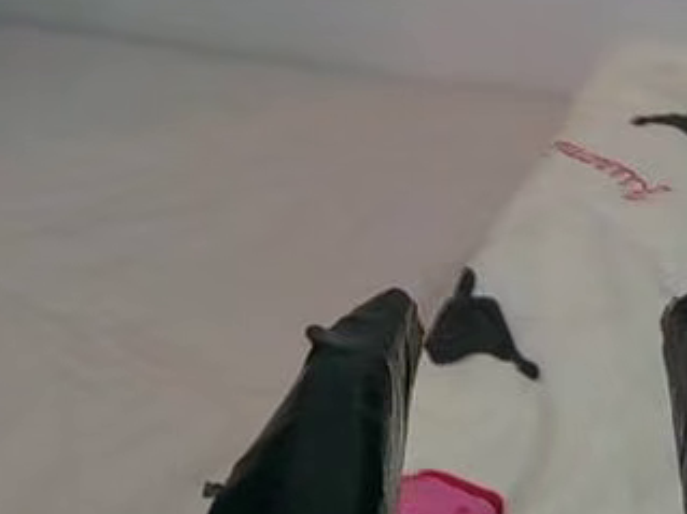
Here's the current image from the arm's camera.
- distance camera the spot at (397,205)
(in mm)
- approximately 901 millimeters
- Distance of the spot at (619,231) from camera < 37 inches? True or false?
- true
